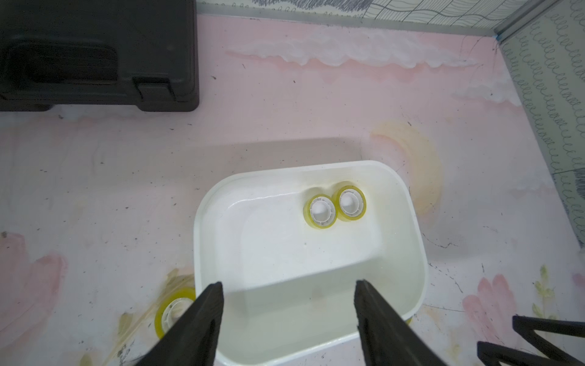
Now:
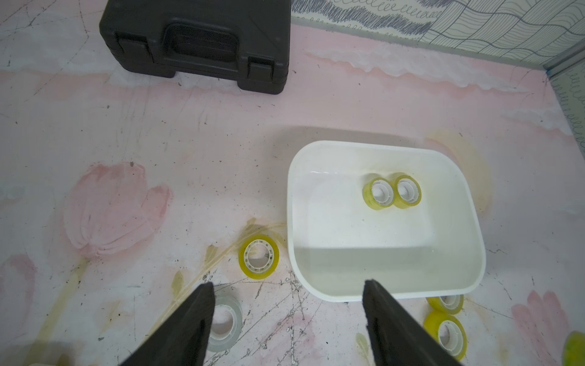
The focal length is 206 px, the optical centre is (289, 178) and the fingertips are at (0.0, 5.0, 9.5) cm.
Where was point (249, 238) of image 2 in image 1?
[171, 294]
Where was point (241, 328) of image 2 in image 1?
out of view
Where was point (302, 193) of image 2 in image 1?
[230, 229]
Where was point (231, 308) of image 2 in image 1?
out of view
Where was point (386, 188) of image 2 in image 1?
[328, 204]
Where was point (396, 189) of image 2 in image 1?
[338, 204]
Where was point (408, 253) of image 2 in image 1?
[357, 269]
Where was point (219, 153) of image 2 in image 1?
[124, 198]
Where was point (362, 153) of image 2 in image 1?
[292, 174]
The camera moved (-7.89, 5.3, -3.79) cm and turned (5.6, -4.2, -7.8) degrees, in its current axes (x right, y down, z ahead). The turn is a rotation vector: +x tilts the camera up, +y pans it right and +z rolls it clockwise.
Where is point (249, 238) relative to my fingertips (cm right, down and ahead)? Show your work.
Match in image 1: (171, 294)
Lens distortion: small
Without the rotation = (171, 294) rotated by (-5.6, 4.2, 7.8) degrees = (168, 300)
Parallax in x = 168 - 249 = -81 px
Pixels from centre = 168 - 289 = -121 px
Depth = (focal length × move right - pixels from centre × move ahead) / parallax = (206 × (-7.89) - (-121) × (-3.79)) / (-81) = (-1625.34 - 458.59) / (-81) = -2083.93 / (-81) = 25.7 cm
Right of the camera ≈ -5.0 cm
Down from the camera ≈ 7.0 cm
Offset = (right, down, depth) - fingertips = (-5.0, 7.0, 25.7) - (0.0, 5.0, 9.5) = (-5.0, 2.0, 16.2) cm
Would closing now pinch that exact spot? no
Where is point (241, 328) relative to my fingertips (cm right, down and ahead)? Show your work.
Match in image 1: out of view, so can't triangulate
Depth by eye ≈ 21.8 cm
Right of the camera ≈ -5.0 cm
Down from the camera ≈ 15.0 cm
Offset = (right, down, depth) - fingertips = (-5.0, 15.0, 21.8) - (0.0, 5.0, 9.5) = (-5.0, 10.0, 12.3) cm
Would closing now pinch that exact spot? no
